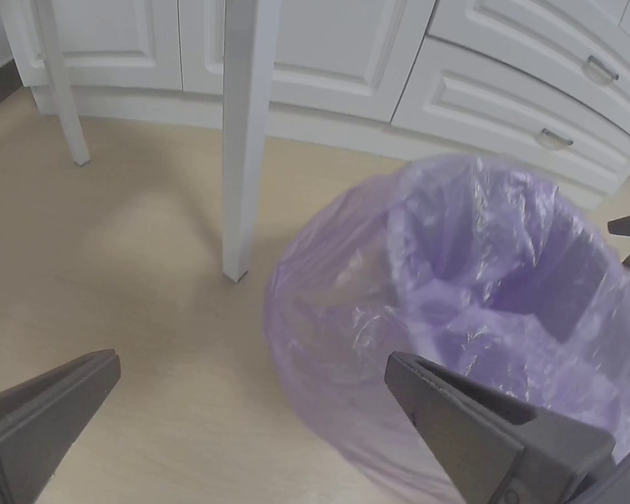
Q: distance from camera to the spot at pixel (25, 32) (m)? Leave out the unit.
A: 0.275
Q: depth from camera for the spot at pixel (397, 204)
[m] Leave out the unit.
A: 0.159
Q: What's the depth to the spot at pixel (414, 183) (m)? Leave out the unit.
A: 0.174
